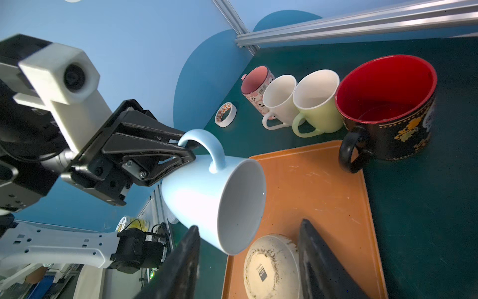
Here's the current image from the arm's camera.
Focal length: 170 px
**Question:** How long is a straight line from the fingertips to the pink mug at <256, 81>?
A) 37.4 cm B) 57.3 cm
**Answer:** A) 37.4 cm

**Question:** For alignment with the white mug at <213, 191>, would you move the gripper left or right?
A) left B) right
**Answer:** A) left

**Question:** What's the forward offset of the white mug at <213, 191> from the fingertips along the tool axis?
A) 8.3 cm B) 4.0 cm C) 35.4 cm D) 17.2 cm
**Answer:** B) 4.0 cm

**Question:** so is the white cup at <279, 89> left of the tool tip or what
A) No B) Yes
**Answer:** A) No

